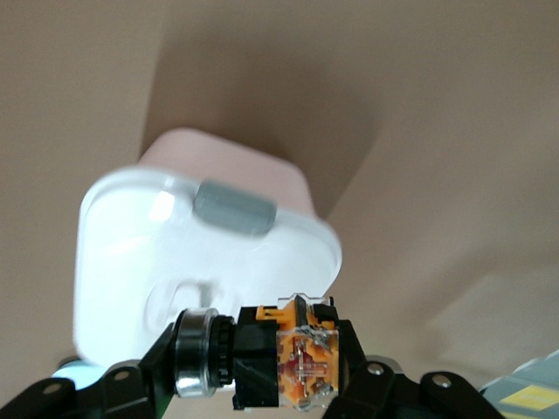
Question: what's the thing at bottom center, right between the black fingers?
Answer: It's a black component with a silver metal ring at one end and orange internals behind a clear cover.

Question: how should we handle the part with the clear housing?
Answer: Hold it by the solid black body with light force so the clear cover doesn't crack.

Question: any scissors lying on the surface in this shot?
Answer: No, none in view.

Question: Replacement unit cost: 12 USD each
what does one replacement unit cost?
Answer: 12 USD

Question: How much farther away does pixel <383, 97> sit than the orange switch near <281, 358>, in cm? Tell me briefly.
Answer: by 24.4 centimeters

Question: How far is the box near <188, 263> away from the orange switch near <281, 358>, in cm? Answer in a sentence.
Answer: It's about 19.9 centimeters.

